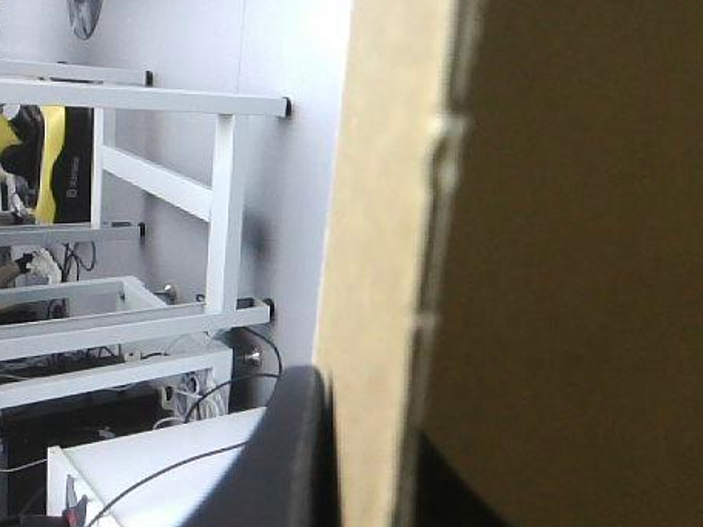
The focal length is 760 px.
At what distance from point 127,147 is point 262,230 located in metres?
0.954

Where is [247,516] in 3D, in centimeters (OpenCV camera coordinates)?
(-1.0, 2.5, 7.7)

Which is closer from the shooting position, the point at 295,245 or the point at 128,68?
the point at 295,245

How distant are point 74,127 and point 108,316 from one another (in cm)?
136.9

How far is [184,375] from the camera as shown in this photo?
2.072m

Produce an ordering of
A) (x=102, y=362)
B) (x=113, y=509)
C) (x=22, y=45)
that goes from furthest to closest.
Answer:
(x=22, y=45), (x=102, y=362), (x=113, y=509)

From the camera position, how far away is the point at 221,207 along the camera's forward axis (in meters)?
1.746

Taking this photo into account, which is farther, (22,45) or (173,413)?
(22,45)

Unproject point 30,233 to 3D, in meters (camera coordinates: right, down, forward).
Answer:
(-1.126, -0.106, 2.654)

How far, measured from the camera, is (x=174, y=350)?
204.9 cm

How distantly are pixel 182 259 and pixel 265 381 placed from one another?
0.589 m

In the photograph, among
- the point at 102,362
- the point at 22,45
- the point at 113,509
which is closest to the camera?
the point at 113,509

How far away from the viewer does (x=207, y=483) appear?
1.557m

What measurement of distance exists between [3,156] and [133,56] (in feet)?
2.583

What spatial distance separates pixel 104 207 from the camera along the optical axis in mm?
2790

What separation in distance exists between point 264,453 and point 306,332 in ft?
5.682

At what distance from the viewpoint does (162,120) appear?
240.9 cm

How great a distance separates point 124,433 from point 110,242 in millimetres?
1015

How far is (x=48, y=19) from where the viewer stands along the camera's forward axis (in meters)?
3.297

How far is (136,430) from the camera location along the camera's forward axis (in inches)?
81.27

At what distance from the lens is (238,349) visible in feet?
6.716

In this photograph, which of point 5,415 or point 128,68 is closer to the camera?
point 5,415

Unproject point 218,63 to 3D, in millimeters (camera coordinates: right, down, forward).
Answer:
(-374, -561, 2104)
